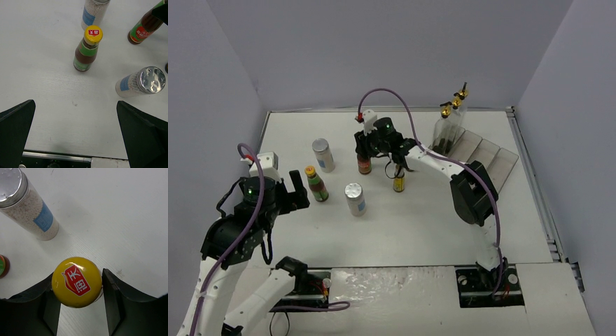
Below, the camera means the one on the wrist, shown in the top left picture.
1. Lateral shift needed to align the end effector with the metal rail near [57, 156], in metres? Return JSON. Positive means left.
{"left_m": 0.059}
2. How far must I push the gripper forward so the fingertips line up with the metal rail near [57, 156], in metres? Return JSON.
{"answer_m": 0.011}
